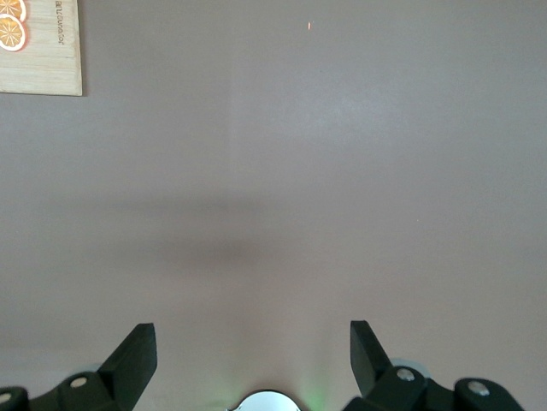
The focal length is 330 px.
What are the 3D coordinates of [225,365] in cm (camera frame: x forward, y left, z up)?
(70.7, 10.8, -34.0)

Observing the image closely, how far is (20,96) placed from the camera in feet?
2.015

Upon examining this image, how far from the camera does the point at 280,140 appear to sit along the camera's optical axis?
0.622 m

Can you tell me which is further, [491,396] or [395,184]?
[395,184]

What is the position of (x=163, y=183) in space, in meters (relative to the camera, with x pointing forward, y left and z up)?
(0.641, 0.217, 0.045)

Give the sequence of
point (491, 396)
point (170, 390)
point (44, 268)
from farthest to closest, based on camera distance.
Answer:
point (170, 390) → point (44, 268) → point (491, 396)

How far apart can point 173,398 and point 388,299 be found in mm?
514

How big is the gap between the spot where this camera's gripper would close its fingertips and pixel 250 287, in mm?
522

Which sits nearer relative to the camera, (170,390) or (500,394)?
(500,394)

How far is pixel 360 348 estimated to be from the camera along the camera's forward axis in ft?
0.436

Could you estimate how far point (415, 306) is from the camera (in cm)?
67.3

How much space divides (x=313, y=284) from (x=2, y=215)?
640mm

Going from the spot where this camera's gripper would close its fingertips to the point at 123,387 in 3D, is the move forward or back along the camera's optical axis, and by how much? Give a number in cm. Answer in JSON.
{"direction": "back", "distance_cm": 4.5}

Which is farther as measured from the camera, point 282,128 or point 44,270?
point 44,270

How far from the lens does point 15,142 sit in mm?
631

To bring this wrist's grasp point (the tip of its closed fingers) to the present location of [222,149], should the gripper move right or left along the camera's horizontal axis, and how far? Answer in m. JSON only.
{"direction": "left", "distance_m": 0.090}

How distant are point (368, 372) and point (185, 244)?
22.92 inches

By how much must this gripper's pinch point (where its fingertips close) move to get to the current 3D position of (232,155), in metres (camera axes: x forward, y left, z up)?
(0.465, 0.072, 0.157)

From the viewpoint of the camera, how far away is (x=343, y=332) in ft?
2.255

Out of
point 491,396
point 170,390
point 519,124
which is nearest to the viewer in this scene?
point 491,396

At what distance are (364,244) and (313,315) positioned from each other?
0.595 feet

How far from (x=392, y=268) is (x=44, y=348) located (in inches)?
29.92

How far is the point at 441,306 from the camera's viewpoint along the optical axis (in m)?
0.672

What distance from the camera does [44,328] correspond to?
700 mm

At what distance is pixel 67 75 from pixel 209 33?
273 mm

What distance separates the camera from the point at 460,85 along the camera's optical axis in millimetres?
597

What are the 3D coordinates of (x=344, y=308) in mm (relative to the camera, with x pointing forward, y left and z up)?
(678, -140, -209)
